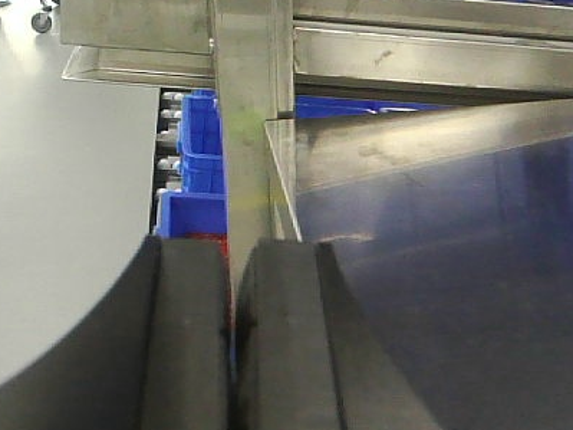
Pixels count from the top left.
From where the picture was taken, the spot at (470, 128) is about 541mm away.
From where the picture was taken, the spot at (572, 88) is about 609mm away.
From where the picture was taken, the spot at (412, 51) is about 569mm away.
From where the picture was taken, the spot at (164, 350) is about 89mm away.
From where the picture was taken, the spot at (507, 376) is about 307mm away.
From where the picture was taken, the spot at (15, 111) is about 2630mm away.
The distance from the camera to the spot at (92, 222) is 1885mm.
